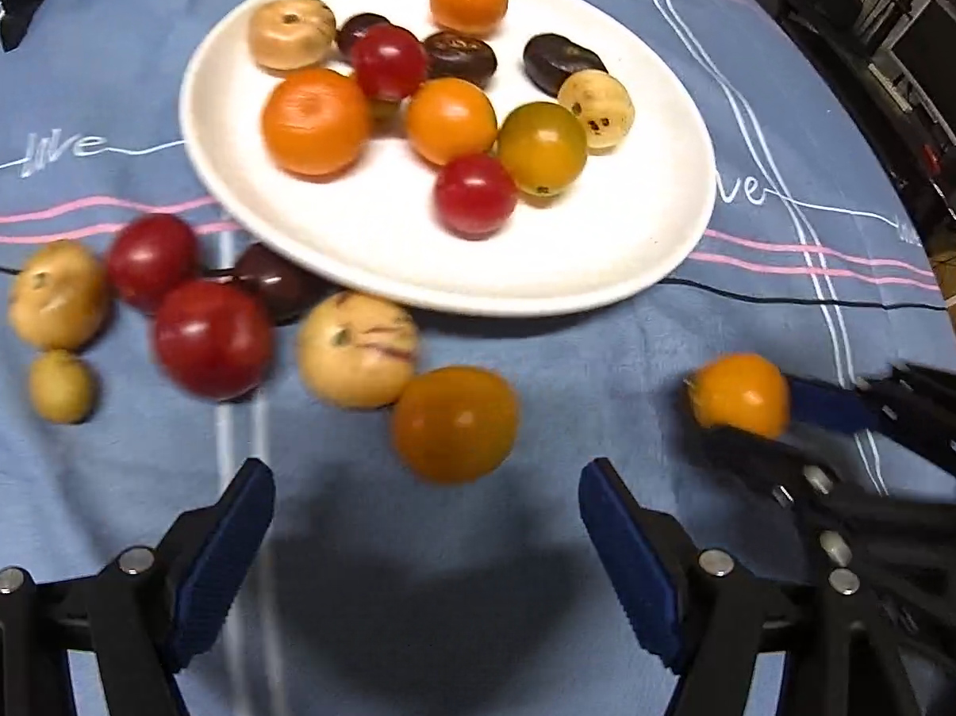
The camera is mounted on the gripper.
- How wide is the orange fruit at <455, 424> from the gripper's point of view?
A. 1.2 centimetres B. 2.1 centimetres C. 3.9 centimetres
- C
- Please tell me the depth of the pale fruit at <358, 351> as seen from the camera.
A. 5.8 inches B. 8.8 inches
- A
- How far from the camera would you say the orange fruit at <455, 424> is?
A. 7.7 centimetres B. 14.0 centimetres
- B
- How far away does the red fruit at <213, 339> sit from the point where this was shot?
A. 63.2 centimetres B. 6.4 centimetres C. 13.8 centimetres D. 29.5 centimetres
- C
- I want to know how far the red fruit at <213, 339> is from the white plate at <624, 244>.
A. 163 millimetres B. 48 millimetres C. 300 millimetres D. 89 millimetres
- A
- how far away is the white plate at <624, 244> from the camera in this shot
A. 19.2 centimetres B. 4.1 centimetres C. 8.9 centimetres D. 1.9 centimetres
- A
